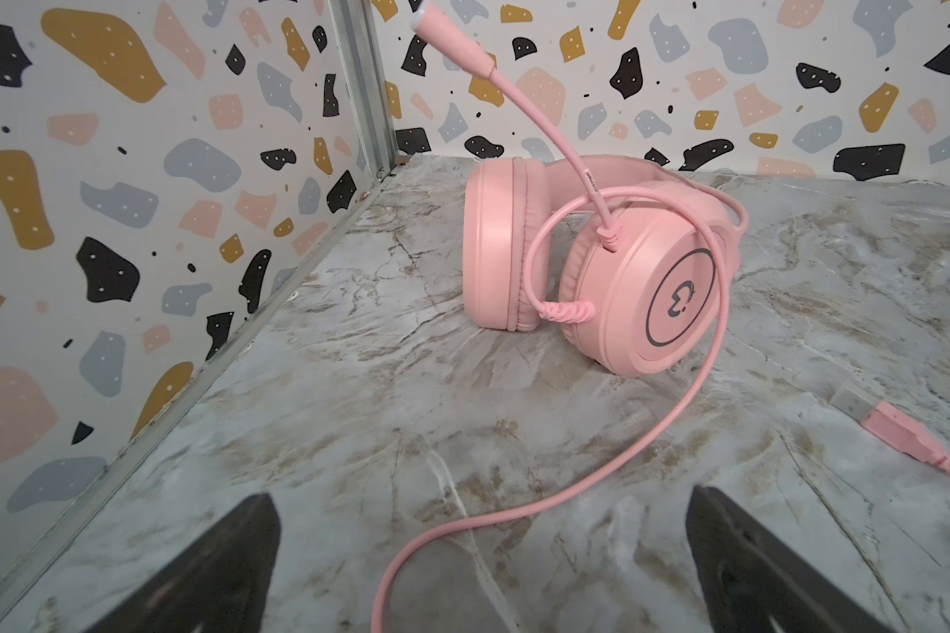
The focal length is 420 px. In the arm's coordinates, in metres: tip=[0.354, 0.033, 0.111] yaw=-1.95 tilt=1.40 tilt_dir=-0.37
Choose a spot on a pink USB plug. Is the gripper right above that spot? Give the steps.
Pink USB plug: pixel (876, 415)
Where the gripper would land: below the picture
Error right in the picture ≈ 0.191 m
Error up in the picture ≈ 0.080 m
Picture right, in the arm's axes = (cos(yaw), sin(yaw)) = (cos(-1.95), sin(-1.95)) = (-0.370, -0.929)
Picture up, in the arm's axes = (-sin(yaw), cos(yaw)) = (0.929, -0.370)
Move = error right × picture right + error up × picture up = 0.191 × (-0.370, -0.929) + 0.080 × (0.929, -0.370) = (0.004, -0.207) m
Goal = tip + move = (0.354, 0.033) + (0.004, -0.207) = (0.358, -0.174) m
Length of the move = √(0.004² + (-0.207)²) = 0.207 m
Lined up (within 0.02 m)? 0.207 ≥ 0.02, so no
